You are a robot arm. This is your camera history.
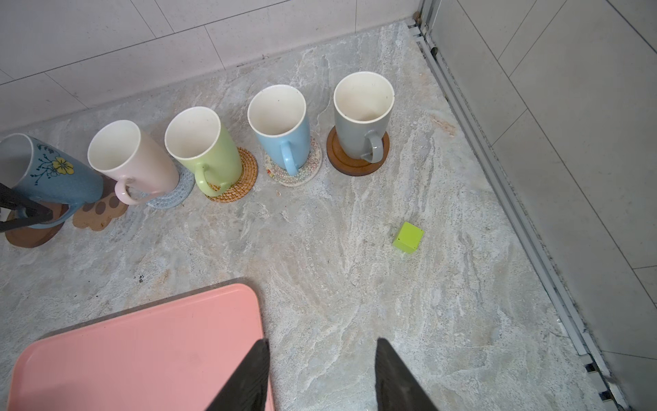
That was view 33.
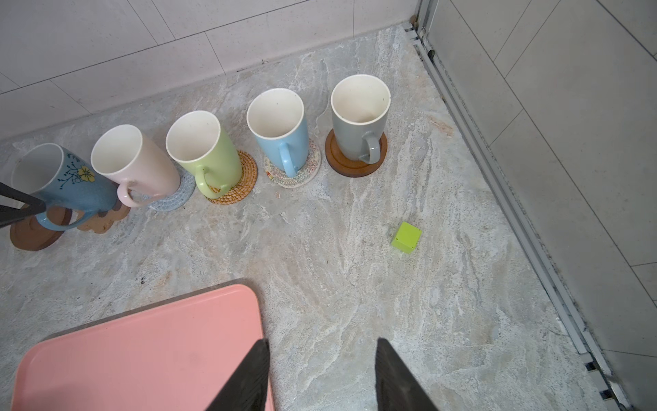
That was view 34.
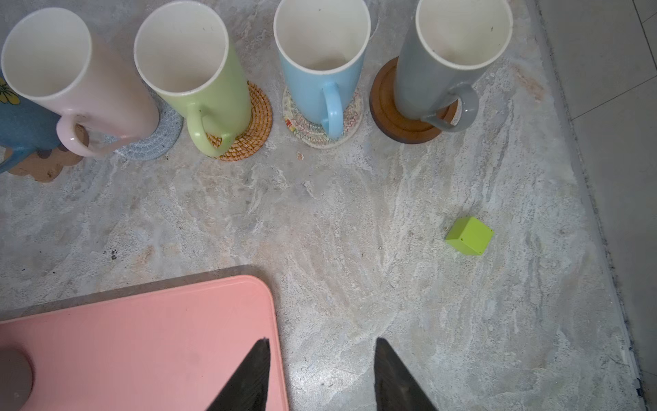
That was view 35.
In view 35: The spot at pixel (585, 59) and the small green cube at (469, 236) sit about 31 centimeters from each other.
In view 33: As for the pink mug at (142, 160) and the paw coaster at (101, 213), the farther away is the paw coaster.
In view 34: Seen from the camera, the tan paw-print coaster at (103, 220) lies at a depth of 44 centimeters.
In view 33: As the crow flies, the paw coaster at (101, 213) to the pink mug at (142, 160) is 19 centimeters.
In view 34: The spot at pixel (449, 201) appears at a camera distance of 37 centimeters.
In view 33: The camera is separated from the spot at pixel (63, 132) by 52 centimeters.
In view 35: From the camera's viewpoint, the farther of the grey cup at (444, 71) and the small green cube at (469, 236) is the small green cube.
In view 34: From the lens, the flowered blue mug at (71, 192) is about 37 centimeters away.
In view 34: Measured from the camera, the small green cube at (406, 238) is 33 centimeters away.
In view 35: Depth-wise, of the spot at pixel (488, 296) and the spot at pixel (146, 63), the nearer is the spot at pixel (146, 63).
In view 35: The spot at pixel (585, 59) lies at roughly 32 centimeters from the camera.
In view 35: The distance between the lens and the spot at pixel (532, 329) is 27 centimeters.
